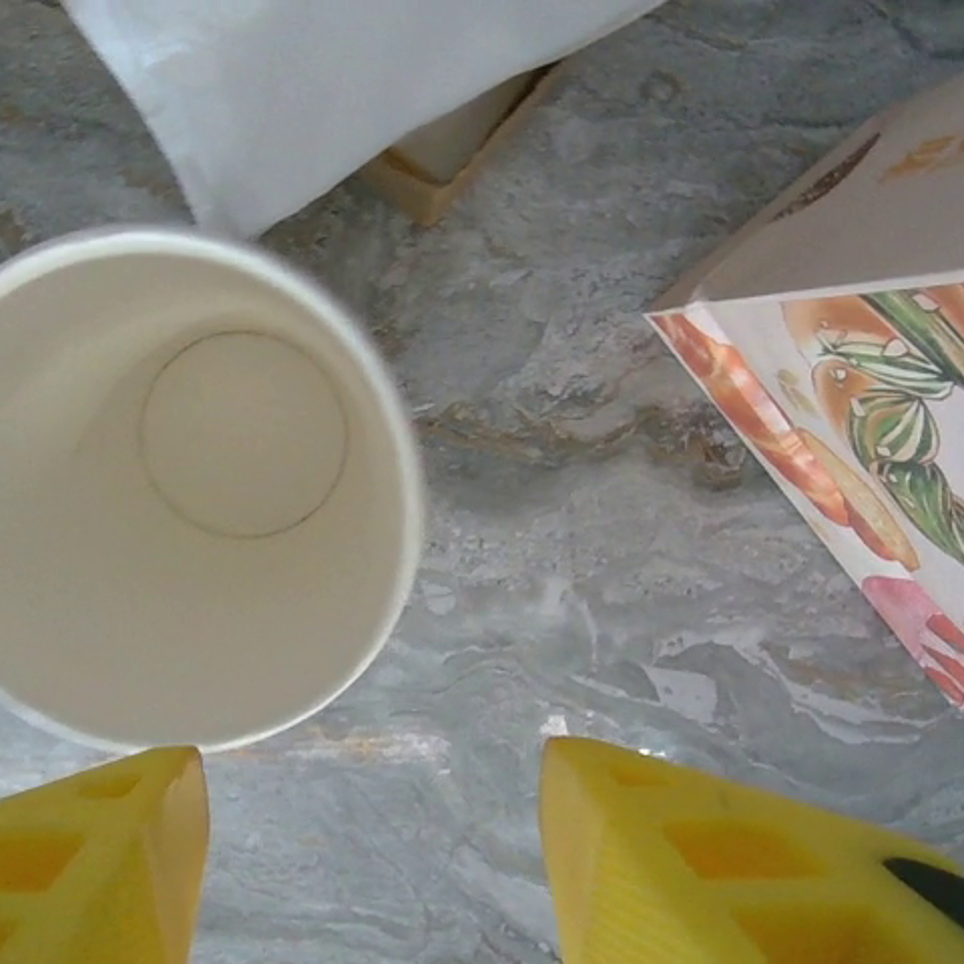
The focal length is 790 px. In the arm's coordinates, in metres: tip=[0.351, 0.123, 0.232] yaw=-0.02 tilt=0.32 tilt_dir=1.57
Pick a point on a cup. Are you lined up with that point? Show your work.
Cup: at (151, 466)
Where the gripper would land: (374, 668)
Error right in the image: about -0.066 m
Error up in the image: about 0.026 m
Image right, in the arm's axes = (cos(yaw), sin(yaw)) = (cos(-0.02), sin(-0.02)) = (1.000, -0.020)
Image up, in the arm's axes = (-sin(yaw), cos(yaw)) = (0.020, 1.000)
Move = error right * image right + error up * image up = -0.066 * (1.000, -0.020) + 0.026 * (0.020, 1.000) = (-0.065, 0.027) m
New position = tip + move = (0.351, 0.123) + (-0.065, 0.027) = (0.286, 0.150) m
Distance to move = sqrt((-0.065)^2 + 0.027^2) = 0.070 m
Lined up (within 0.02 m)? 0.070 >= 0.02, so no
